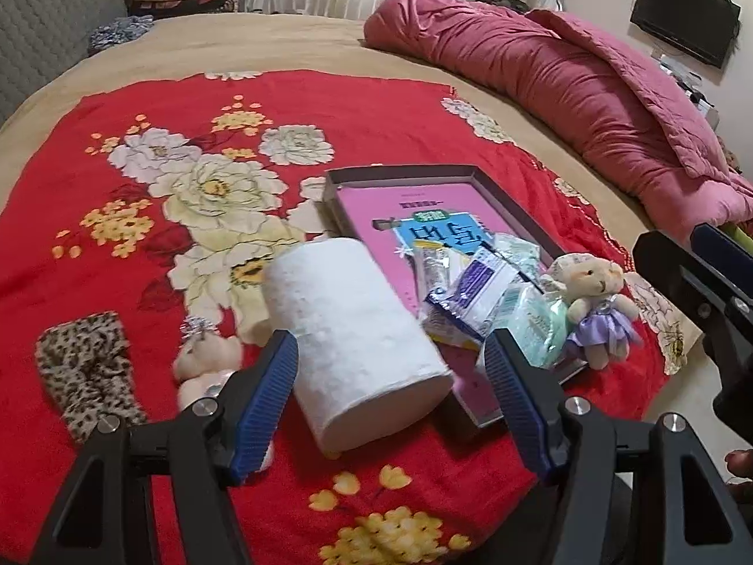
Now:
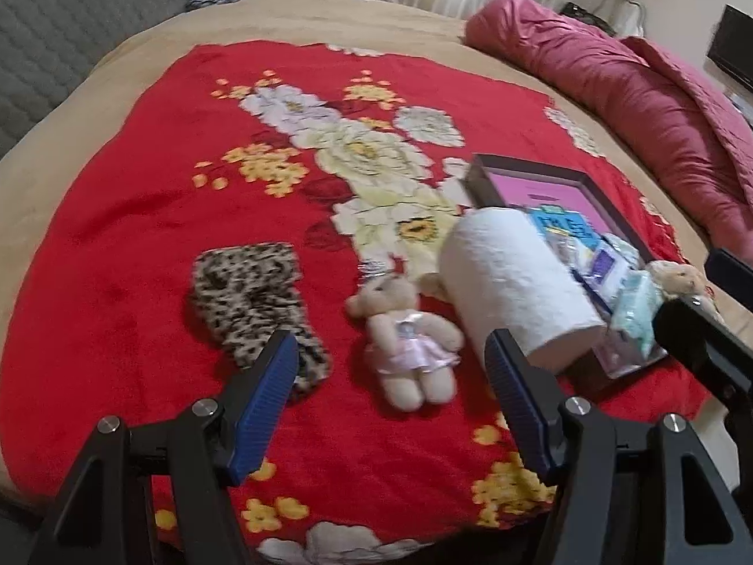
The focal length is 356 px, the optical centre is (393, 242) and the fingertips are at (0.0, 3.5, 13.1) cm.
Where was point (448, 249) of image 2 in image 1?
[266, 296]
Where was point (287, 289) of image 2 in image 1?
[114, 359]
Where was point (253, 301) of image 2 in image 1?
[89, 374]
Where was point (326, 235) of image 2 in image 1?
[160, 293]
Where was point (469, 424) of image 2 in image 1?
[301, 489]
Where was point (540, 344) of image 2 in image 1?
[338, 413]
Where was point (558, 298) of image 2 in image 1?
[368, 351]
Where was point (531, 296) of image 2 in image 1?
[329, 353]
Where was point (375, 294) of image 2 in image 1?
[187, 358]
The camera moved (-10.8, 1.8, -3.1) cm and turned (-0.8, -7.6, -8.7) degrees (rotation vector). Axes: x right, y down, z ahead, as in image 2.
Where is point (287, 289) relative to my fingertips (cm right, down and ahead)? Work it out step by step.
In image 1: (114, 359)
Lens distortion: too large to triangulate
Depth by eye ≈ 24.1 cm
Right of the camera ≈ -7.5 cm
Down from the camera ≈ 3.3 cm
Offset = (right, down, depth) − fingertips = (-7.5, 3.3, 24.1) − (0.0, 3.5, 13.1) = (-7.5, -0.2, 11.0) cm
Between the fingers? no
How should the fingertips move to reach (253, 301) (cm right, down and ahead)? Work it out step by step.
In image 1: (89, 374)
Lens distortion: too large to triangulate
Depth by eye ≈ 23.2 cm
Right of the camera ≈ -9.8 cm
Down from the camera ≈ 4.1 cm
Offset = (right, down, depth) − fingertips = (-9.8, 4.1, 23.2) − (0.0, 3.5, 13.1) = (-9.8, 0.6, 10.1) cm
Between the fingers? no
